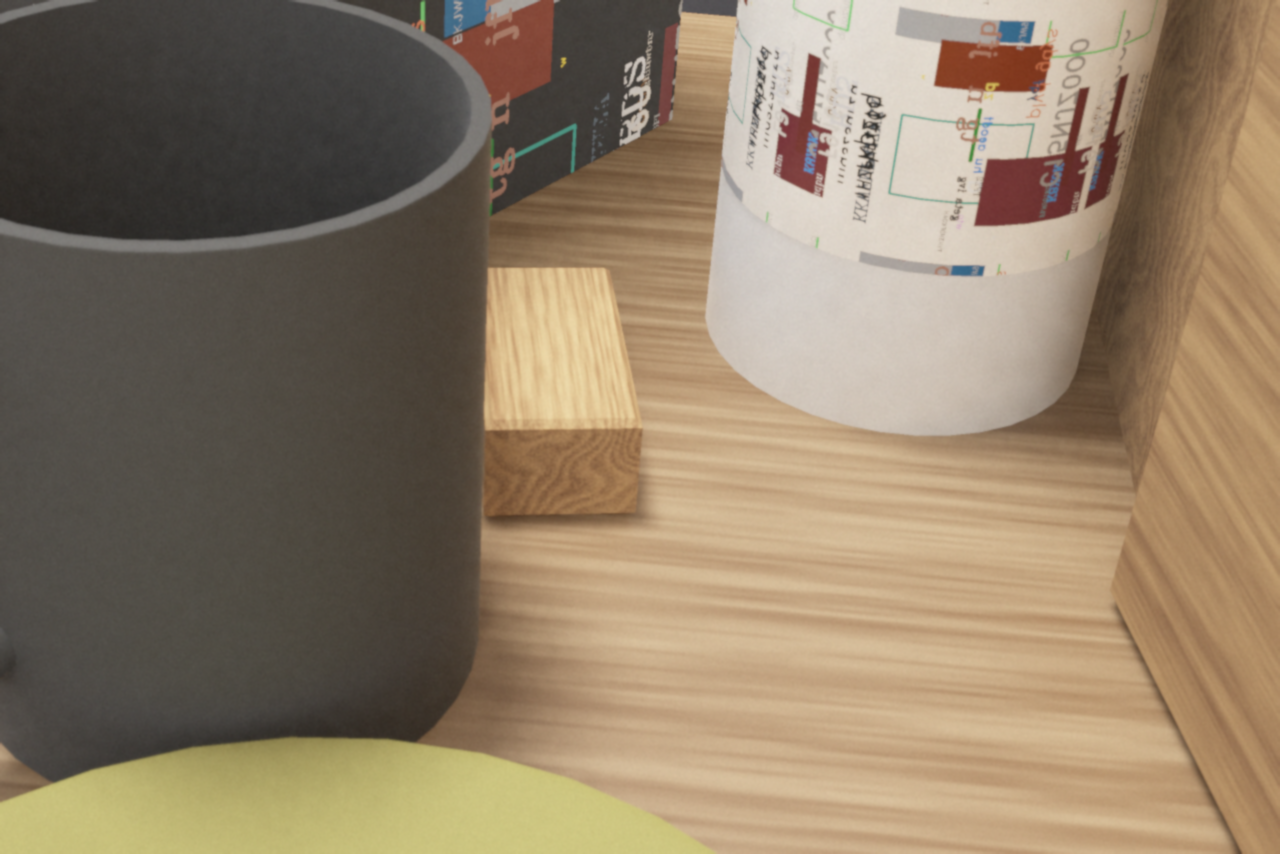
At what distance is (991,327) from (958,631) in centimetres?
7.2

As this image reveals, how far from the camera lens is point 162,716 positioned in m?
0.279

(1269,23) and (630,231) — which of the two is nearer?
(1269,23)

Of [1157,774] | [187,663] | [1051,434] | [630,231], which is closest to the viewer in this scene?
[187,663]

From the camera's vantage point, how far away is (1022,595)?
35.1 centimetres

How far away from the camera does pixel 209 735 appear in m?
0.282

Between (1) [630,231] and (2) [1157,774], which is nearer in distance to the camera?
(2) [1157,774]

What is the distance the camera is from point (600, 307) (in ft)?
1.256

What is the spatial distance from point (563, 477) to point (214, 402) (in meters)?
0.117

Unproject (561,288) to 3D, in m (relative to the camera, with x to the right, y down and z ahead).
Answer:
(-0.017, -0.030, 0.388)

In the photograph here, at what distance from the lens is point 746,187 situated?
0.387 meters

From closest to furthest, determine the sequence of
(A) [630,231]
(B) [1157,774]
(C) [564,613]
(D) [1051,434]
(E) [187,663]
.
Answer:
(E) [187,663] < (B) [1157,774] < (C) [564,613] < (D) [1051,434] < (A) [630,231]

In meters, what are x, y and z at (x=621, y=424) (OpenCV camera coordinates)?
(-0.004, 0.000, 0.350)

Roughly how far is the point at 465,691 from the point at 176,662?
0.061 meters

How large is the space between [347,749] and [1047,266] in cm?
18.3

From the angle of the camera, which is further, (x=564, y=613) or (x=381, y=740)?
(x=564, y=613)

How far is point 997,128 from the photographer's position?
35.2 cm

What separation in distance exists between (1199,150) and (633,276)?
0.458 ft

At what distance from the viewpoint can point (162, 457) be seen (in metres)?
0.251

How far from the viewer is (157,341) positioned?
0.787 ft

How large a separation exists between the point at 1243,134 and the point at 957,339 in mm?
97

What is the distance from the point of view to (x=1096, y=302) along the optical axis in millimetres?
444

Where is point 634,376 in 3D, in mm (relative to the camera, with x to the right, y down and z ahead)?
(-1, -11, 405)
